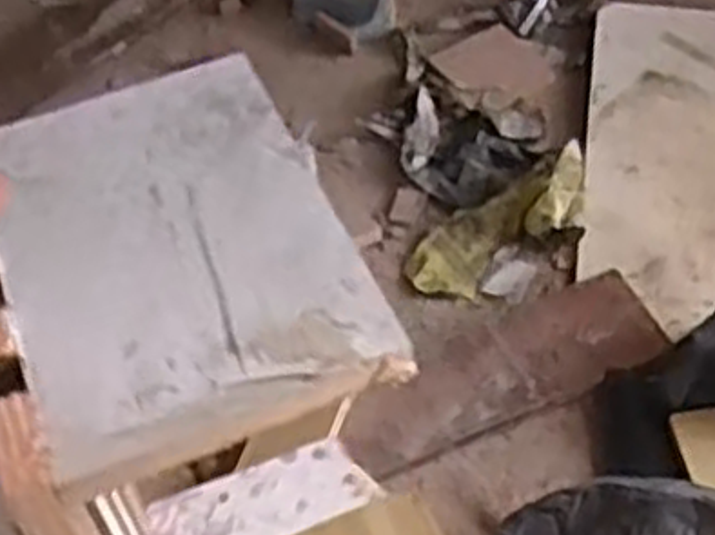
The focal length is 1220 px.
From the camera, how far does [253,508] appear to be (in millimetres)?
850

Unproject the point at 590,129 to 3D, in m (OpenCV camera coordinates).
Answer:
(0.277, -0.162, 1.448)

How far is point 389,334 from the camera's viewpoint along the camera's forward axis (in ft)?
1.645

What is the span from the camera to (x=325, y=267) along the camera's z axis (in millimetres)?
532

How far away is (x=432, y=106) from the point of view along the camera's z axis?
1493mm

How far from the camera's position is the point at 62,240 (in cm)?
56.9

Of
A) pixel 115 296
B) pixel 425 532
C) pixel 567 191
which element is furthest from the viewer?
pixel 567 191

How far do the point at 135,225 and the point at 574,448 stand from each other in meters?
0.699

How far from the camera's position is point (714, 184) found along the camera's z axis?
54.37 inches

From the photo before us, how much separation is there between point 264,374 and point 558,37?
1.183 m

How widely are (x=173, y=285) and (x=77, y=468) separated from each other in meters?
0.099

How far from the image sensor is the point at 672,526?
3.048 feet

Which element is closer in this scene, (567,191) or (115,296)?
(115,296)

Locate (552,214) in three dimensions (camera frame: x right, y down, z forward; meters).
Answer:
(0.212, -0.056, 1.319)

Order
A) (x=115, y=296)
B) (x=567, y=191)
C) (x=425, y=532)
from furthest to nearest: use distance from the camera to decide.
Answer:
1. (x=567, y=191)
2. (x=425, y=532)
3. (x=115, y=296)

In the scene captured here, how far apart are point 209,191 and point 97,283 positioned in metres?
0.076

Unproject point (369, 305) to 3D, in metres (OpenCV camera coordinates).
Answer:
(0.005, 0.016, 0.513)

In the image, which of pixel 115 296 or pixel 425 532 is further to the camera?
pixel 425 532

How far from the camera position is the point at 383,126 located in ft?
4.912

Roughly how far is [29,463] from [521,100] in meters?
1.117

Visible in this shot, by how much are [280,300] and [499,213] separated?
88.0 cm

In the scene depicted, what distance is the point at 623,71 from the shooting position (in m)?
1.517
